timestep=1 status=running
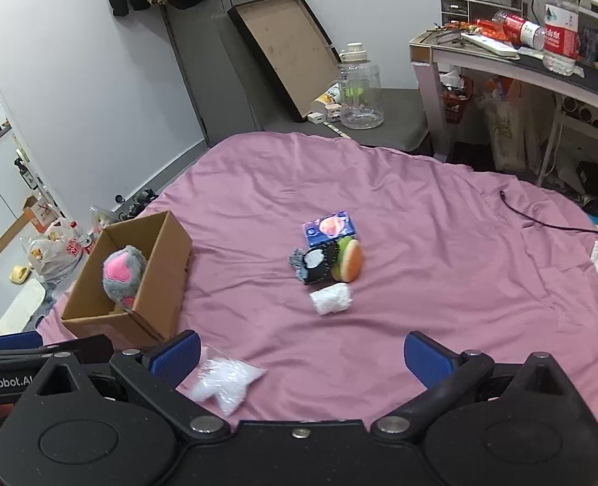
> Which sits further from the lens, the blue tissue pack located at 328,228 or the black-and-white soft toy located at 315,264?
the blue tissue pack
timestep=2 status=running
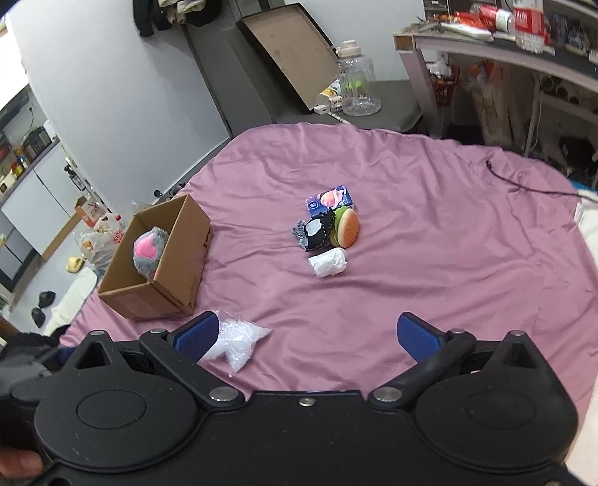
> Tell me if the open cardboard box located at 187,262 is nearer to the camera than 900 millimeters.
yes
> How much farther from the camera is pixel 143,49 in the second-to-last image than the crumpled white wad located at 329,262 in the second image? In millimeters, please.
947 millimeters
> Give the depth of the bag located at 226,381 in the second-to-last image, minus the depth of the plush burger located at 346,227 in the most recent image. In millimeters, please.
-60 millimeters
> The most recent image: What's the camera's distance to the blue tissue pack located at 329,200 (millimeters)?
456 millimeters
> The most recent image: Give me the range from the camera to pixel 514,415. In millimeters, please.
39 millimeters
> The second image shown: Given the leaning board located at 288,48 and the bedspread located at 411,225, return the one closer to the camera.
the bedspread
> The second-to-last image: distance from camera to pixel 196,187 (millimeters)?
683 millimeters
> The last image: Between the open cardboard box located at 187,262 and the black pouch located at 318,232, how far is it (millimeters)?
216 millimeters
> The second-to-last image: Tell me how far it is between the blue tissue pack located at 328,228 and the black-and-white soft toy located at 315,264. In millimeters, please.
87 millimeters
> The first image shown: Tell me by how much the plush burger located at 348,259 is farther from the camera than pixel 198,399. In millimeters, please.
80 millimeters
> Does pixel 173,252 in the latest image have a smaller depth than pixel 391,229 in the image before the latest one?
yes
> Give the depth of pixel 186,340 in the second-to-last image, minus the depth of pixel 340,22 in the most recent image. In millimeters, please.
-716 millimeters
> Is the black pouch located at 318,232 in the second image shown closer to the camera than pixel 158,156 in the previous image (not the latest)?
yes
